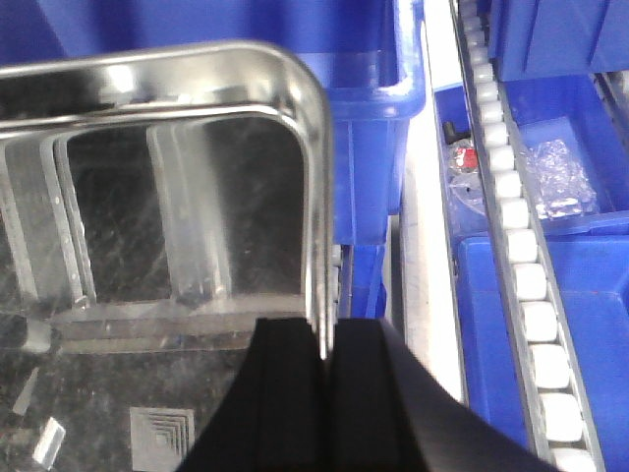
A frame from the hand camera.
Seen from the camera, which is farther off, pixel [581, 67] or pixel [323, 281]?

Pixel [581, 67]

Looking at this photo, what's the depth of pixel [249, 441]?

76 mm

So how far is pixel [323, 281] from pixel [476, 451]?

75 mm

Pixel [305, 132] and pixel [417, 32]: distance?

155 mm

Guess how far pixel [494, 31] is from the lens.

540 mm

